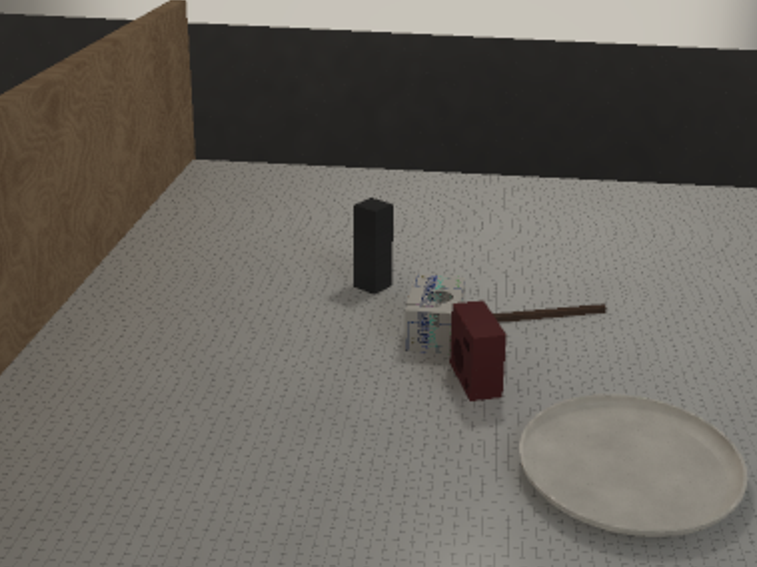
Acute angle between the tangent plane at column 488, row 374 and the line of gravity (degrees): 0
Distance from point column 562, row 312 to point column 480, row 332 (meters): 0.19
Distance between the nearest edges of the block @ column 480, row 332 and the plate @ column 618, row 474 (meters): 0.05
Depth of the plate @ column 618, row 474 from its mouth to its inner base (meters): 0.01
